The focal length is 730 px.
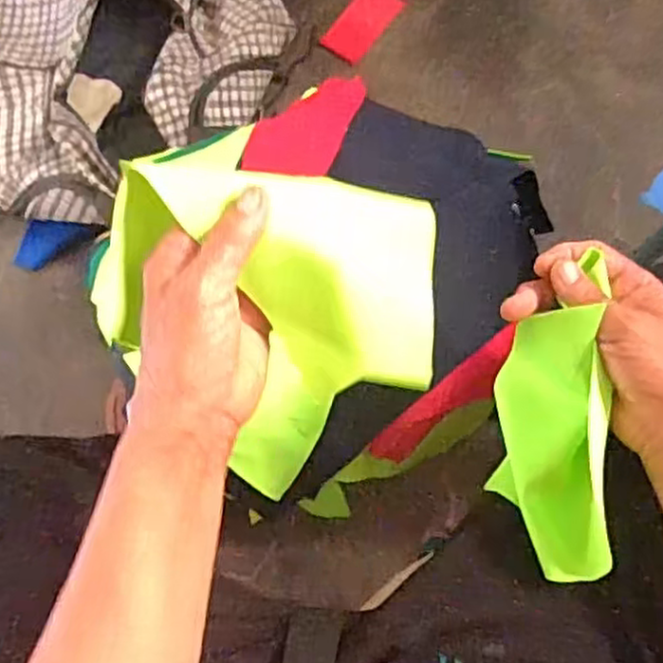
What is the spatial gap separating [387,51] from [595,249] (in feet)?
2.340

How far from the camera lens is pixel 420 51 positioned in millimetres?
1026

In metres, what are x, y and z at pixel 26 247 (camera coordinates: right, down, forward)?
(-0.411, -0.115, 1.011)

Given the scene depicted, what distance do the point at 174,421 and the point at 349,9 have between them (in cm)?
87.1

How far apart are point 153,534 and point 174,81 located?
2.402 feet

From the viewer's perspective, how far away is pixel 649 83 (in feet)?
3.167

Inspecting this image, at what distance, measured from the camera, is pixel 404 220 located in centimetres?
37.4

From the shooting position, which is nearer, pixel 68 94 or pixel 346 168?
pixel 346 168

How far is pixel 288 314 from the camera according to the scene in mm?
364

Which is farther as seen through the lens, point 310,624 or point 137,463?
point 310,624

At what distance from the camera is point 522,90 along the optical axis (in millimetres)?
1010

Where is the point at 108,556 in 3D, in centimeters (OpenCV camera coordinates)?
(-9.8, 10.0, 33.3)

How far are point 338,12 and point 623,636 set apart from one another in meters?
0.926

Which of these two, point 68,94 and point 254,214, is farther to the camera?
point 68,94

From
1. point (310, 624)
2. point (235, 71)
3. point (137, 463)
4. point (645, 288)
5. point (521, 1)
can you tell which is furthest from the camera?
point (521, 1)

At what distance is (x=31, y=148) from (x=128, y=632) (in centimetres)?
79.1

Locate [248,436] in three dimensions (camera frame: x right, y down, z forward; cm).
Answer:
(-6.4, 8.3, 58.0)

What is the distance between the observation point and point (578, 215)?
37.67 inches

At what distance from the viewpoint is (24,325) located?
3.281 ft

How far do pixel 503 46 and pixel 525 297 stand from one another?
2.422 ft

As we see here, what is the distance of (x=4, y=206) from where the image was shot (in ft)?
3.235

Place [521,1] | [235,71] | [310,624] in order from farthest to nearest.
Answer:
1. [521,1]
2. [235,71]
3. [310,624]

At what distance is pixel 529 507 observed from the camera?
1.387 feet
